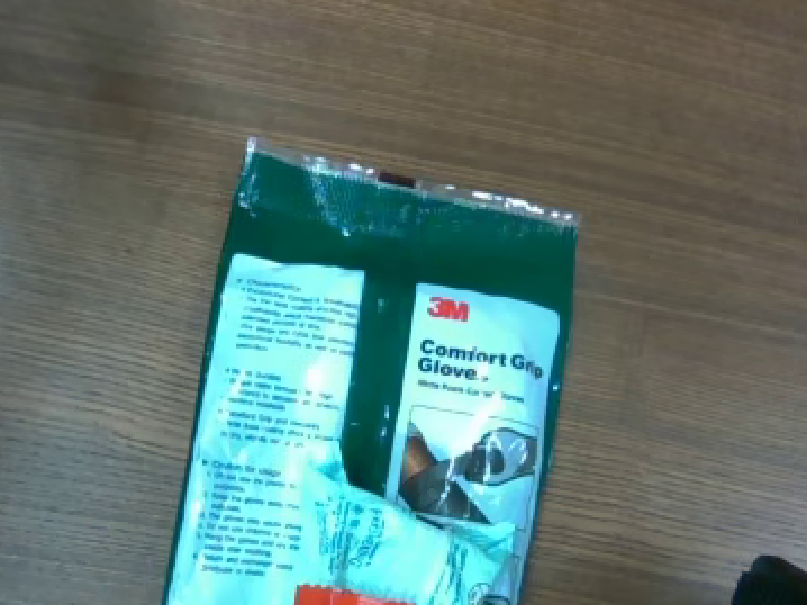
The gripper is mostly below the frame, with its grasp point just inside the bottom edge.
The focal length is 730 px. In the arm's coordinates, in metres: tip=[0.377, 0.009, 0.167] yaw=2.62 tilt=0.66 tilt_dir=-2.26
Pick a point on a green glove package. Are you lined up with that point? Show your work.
Green glove package: at (378, 396)
Where the gripper would land if lowered vertically: (307, 534)
Error right in the image ≈ 0.027 m
Error up in the image ≈ 0.048 m
Image right, in the arm's axes = (cos(yaw), sin(yaw)) = (cos(2.62), sin(2.62)) = (-0.867, 0.498)
Image up, in the arm's axes = (-sin(yaw), cos(yaw)) = (-0.498, -0.867)
Move = error right × image right + error up × image up = 0.027 × (-0.867, 0.498) + 0.048 × (-0.498, -0.867) = (-0.047, -0.028) m
Goal = tip + move = (0.377, 0.009) + (-0.047, -0.028) = (0.330, -0.019) m
Length of the move = √((-0.047)² + (-0.028)²) = 0.055 m
Lined up (within 0.02 m)? 0.055 ≥ 0.02, so no
